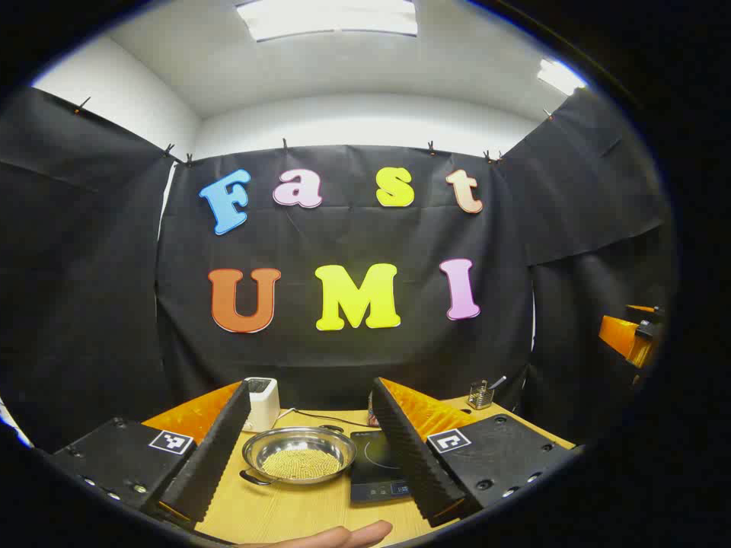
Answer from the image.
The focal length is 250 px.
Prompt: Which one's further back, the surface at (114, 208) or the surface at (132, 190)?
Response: That's the surface at (132, 190).

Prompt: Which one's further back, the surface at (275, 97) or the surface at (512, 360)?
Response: That's the surface at (275, 97).

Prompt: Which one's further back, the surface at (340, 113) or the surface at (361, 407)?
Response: That's the surface at (340, 113).

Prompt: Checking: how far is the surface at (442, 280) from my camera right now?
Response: I'd estimate 1025 millimetres.

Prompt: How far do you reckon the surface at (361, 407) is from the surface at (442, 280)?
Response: Somewhere around 693 millimetres.

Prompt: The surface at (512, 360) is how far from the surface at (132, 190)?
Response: I'd say 1943 millimetres.

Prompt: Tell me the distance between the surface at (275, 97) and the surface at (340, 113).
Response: I'd say 820 millimetres.

